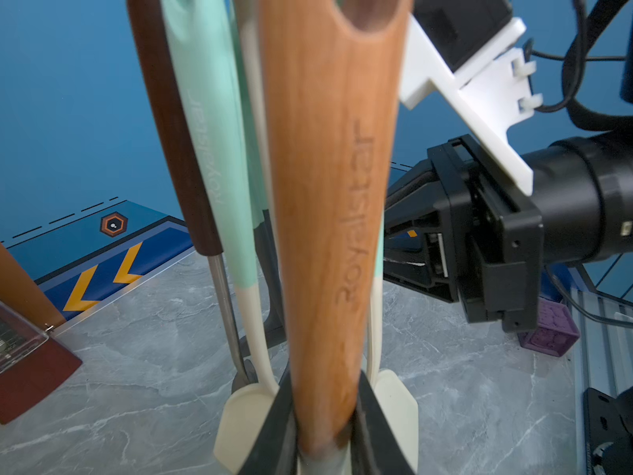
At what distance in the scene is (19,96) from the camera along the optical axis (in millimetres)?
383

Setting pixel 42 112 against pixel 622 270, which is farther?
pixel 622 270

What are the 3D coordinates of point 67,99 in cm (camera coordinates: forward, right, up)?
(42.2, -38.3, 20.0)

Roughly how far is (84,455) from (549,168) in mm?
526

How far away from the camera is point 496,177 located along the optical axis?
0.121 m

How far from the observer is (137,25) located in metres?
0.083

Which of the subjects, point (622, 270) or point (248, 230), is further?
point (622, 270)

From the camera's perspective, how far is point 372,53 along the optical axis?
0.037 m

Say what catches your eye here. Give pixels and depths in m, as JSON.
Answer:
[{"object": "purple block", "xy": [550, 329], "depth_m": 0.382}, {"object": "orange-brown wooden handle", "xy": [324, 184], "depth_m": 0.043}]

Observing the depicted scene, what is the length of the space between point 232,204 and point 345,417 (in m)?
0.073

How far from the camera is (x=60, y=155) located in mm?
436

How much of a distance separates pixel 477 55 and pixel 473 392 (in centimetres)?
41.5

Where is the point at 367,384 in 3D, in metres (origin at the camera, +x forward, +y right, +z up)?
(0.085, 0.017, -0.044)

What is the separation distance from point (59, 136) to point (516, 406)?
76.9 centimetres

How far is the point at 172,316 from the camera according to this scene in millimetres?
493

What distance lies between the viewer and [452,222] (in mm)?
125

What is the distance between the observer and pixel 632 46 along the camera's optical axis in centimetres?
10.2

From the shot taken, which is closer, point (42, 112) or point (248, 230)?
point (248, 230)
